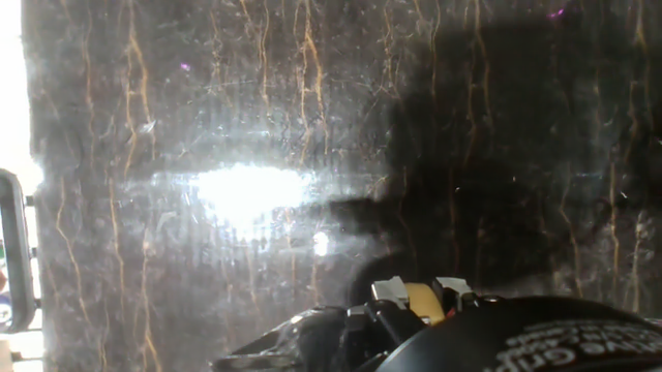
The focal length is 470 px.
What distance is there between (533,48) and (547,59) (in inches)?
0.65

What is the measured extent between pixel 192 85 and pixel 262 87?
58mm

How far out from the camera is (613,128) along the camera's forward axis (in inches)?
16.68

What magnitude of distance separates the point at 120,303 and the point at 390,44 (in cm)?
32.4

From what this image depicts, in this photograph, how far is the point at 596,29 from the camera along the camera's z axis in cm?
41.7

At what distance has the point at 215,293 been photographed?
0.412m

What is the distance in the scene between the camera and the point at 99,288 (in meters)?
0.405

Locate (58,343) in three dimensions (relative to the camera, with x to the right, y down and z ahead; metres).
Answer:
(-0.241, 0.134, 0.406)

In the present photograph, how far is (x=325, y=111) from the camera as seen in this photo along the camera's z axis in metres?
0.407

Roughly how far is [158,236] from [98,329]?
96 mm

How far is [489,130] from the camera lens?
41.7cm

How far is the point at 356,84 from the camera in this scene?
0.407m

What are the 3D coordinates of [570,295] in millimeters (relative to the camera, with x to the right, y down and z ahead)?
(213, 97, 431)

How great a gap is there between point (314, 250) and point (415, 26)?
0.215m

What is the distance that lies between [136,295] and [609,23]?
18.92 inches

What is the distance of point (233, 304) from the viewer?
0.414m

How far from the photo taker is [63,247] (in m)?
0.400

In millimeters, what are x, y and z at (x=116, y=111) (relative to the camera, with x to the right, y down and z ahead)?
(-186, -66, 396)
